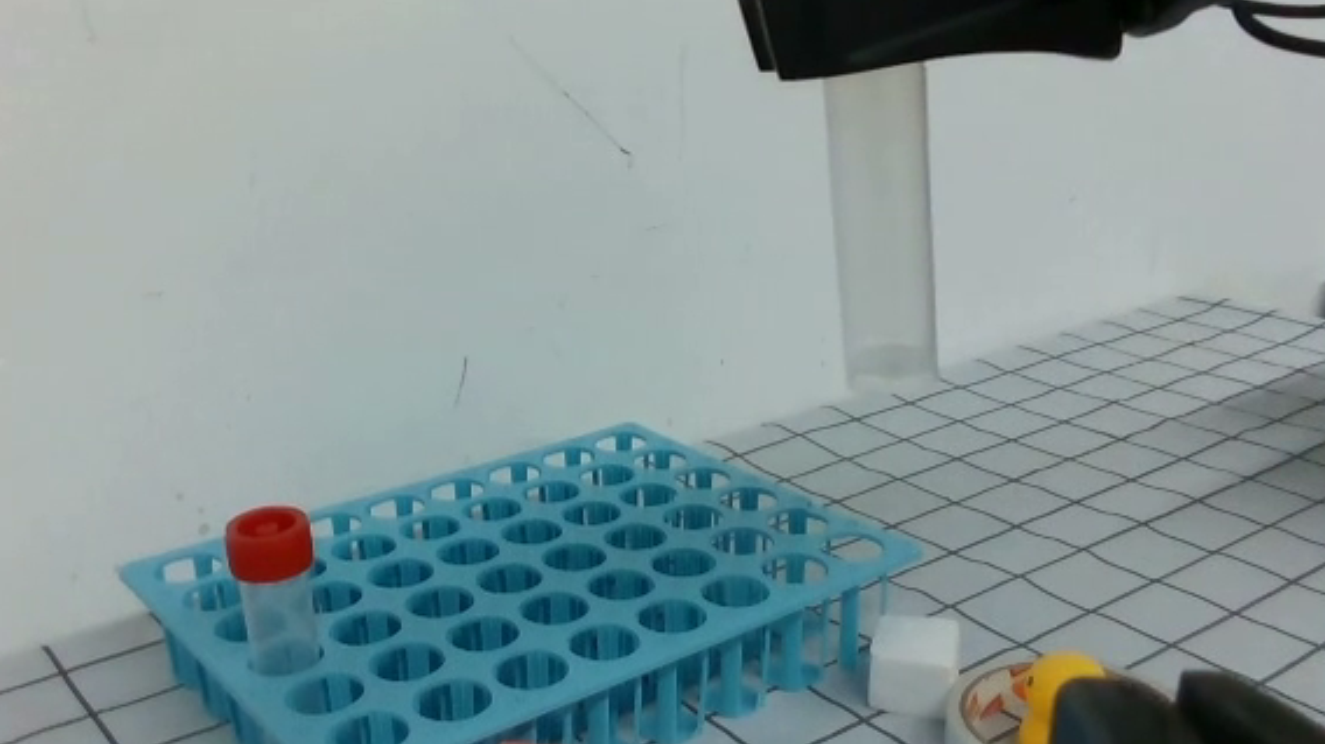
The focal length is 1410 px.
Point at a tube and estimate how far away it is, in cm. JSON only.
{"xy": [882, 218], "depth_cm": 35.7}
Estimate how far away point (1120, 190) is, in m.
1.13
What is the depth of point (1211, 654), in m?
0.64
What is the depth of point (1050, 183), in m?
1.07
